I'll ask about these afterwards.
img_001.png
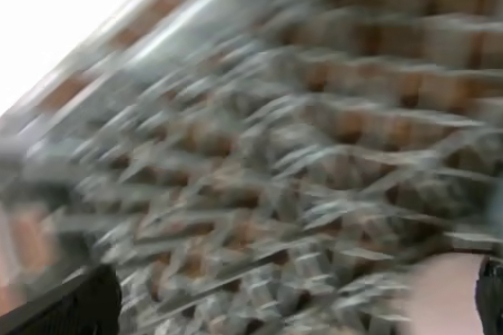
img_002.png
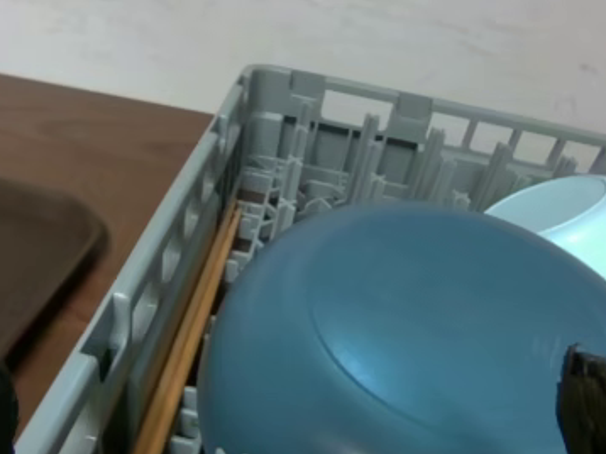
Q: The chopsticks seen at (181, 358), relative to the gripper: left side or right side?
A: Left.
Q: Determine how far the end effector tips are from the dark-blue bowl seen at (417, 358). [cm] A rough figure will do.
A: 10 cm in a straight line.
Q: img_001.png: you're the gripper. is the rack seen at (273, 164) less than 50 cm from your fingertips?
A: yes
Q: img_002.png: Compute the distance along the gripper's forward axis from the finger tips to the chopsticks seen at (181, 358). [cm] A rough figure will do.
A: 15 cm forward.
